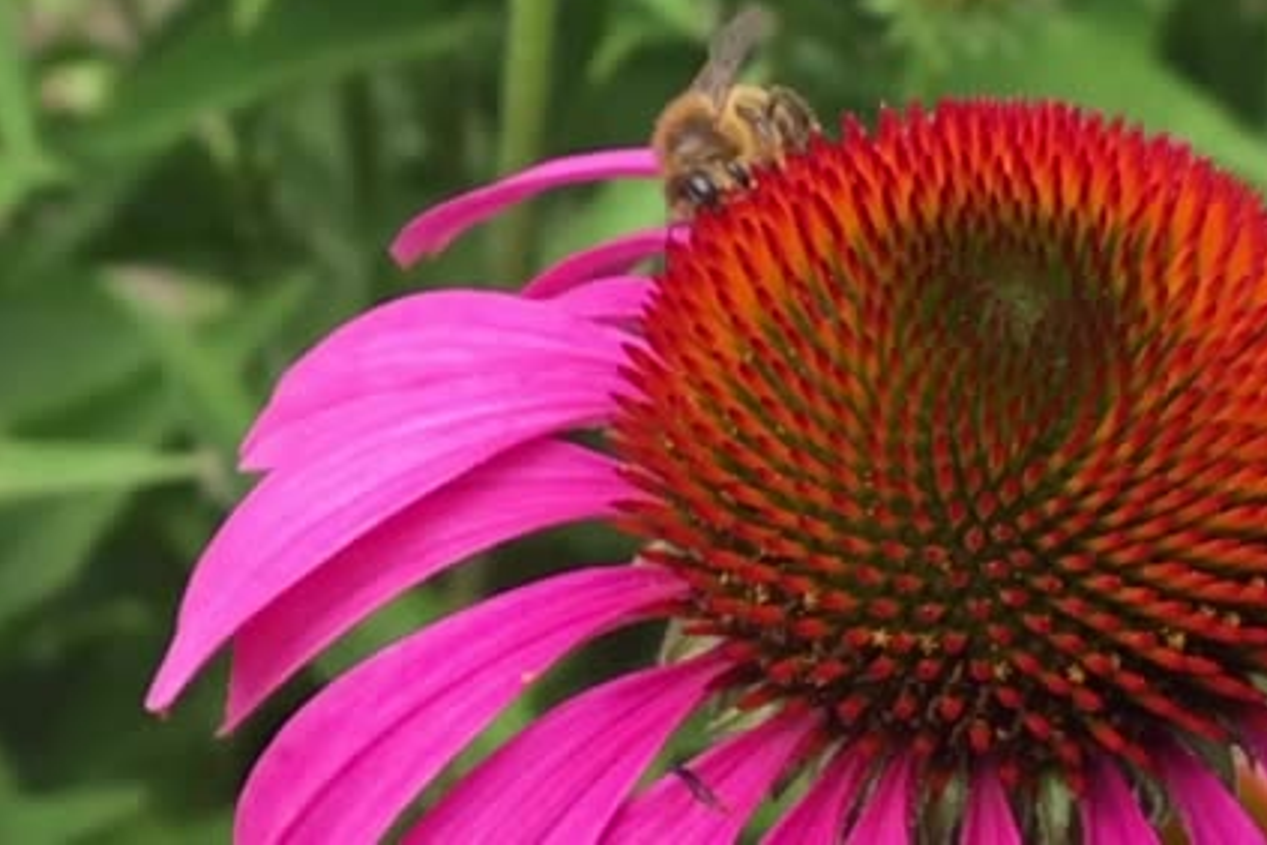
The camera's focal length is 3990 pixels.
(1) distance camera the drooping petal at (x=357, y=495)
Round it.
Solution: 7 in.
